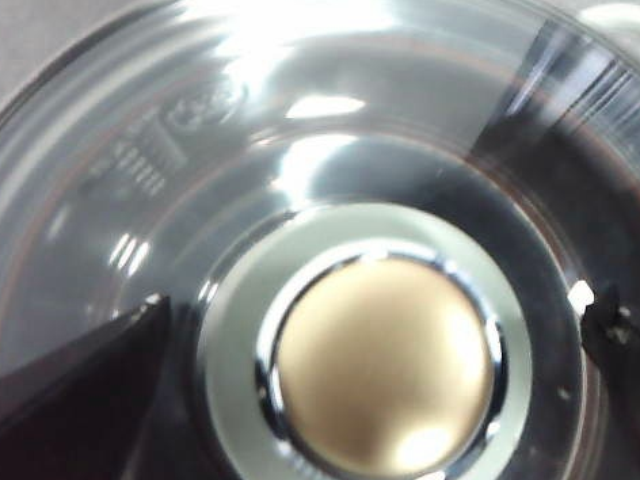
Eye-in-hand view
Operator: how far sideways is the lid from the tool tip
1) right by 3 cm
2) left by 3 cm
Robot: 2)
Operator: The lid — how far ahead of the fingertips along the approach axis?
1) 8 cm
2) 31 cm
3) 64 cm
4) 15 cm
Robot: 1)
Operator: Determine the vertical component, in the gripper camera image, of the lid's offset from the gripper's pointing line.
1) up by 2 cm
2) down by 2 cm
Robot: 1)
